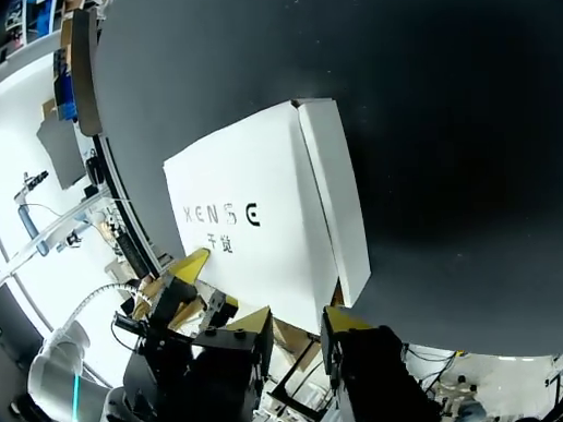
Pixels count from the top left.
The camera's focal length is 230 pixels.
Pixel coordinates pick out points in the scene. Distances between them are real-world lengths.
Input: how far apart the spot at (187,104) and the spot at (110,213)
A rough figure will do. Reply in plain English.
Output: Close to 162 cm.
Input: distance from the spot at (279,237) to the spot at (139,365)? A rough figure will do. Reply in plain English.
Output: 17 cm or so.
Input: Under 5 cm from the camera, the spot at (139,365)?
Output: no
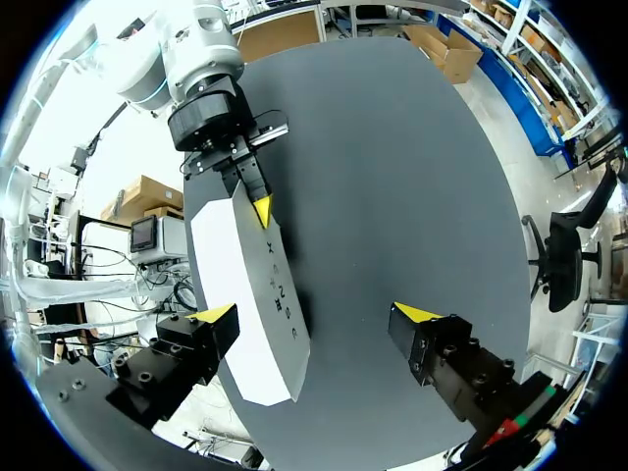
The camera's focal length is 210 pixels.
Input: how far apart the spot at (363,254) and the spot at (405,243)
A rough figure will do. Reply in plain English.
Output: Close to 7 cm.
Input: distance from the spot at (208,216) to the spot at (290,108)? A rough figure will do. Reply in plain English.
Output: 34 cm or so.
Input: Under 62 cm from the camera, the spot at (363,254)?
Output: yes
